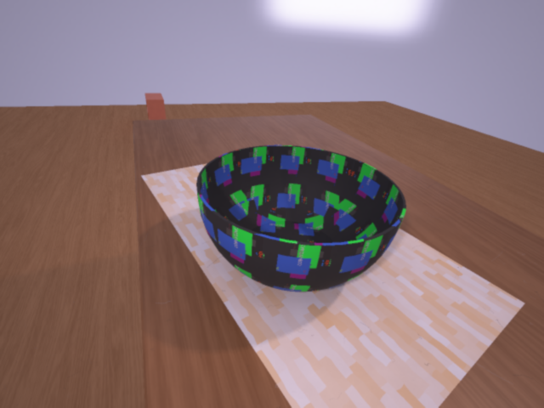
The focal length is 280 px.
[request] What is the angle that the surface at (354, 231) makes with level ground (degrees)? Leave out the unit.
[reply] 52
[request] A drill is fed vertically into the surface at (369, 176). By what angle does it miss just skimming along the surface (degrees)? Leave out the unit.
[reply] 2
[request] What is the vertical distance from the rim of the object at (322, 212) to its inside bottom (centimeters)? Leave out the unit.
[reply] 9.4
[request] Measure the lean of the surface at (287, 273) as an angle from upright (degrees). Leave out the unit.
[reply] 13
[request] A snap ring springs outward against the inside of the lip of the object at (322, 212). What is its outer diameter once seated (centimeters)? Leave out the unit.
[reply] 20.4
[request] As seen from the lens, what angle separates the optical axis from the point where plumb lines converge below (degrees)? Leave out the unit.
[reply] 59
